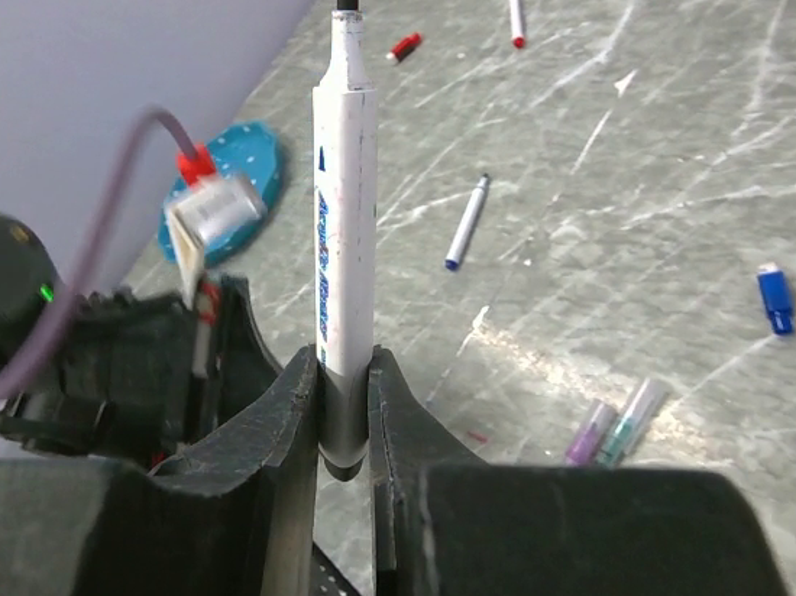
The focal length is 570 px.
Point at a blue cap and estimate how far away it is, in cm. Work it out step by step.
Position in the image: (775, 298)
Opposite edges: (767, 265), (787, 334)
Apparent span = √((787 − 767)² + (334 − 265)²) = 72 px
Actual span ≈ 3.9 cm
Distance = focal length × actual span ÷ apparent span = 570 × 3.9 ÷ 72 = 30.9 cm
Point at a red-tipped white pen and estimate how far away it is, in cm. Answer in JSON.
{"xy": [515, 15], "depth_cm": 52.8}
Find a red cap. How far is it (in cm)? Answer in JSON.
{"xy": [404, 47], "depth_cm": 60.0}
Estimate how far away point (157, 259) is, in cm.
72.7
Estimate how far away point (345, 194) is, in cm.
11.1
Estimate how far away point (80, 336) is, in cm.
29.5
